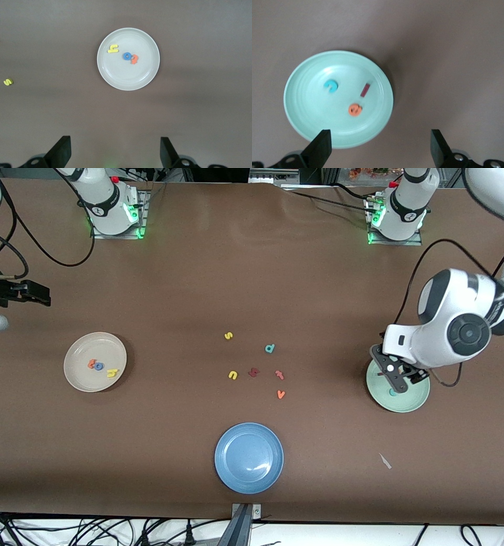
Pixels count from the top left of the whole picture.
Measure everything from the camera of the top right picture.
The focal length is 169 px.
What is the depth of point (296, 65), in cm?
31.2
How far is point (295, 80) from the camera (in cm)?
30.0
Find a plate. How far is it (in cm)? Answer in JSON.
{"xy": [304, 115], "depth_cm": 32.2}
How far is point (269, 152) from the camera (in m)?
0.343
